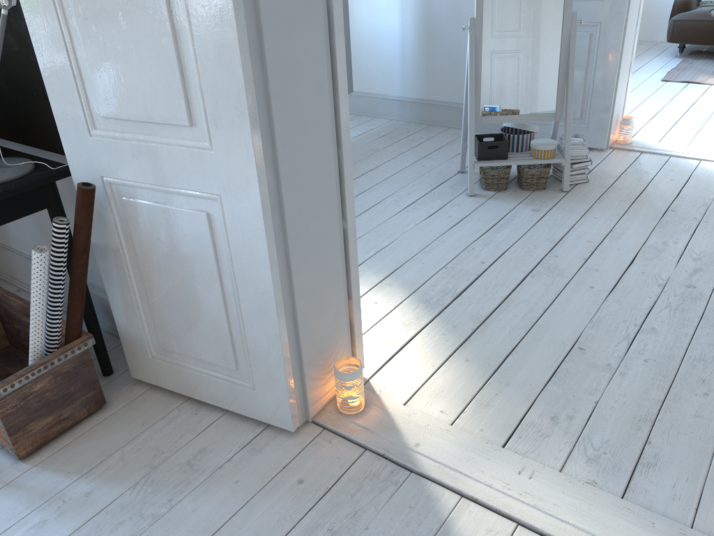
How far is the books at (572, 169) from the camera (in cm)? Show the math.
Endpoints: (552, 170), (589, 169)
Actual size ≈ 21.6 cm
Apparent size = √((589 - 552)² + (170 - 169)²) = 37 px
Focal length ≈ 620 px
Distance from the camera = focal length · actual size / apparent size = 620 · 21.6 / 37 = 361.9 cm
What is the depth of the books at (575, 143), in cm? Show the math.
Endpoints: (558, 143), (587, 144)
Actual size ≈ 16.0 cm
Apparent size = √((587 - 558)² + (144 - 143)²) = 29 px
Distance from the camera = focal length · actual size / apparent size = 620 · 16.0 / 29 = 342.1 cm
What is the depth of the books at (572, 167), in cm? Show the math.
Endpoints: (552, 166), (590, 164)
Actual size ≈ 21.6 cm
Apparent size = √((590 - 552)² + (166 - 164)²) = 38 px
Distance from the camera = focal length · actual size / apparent size = 620 · 21.6 / 38 = 352.4 cm
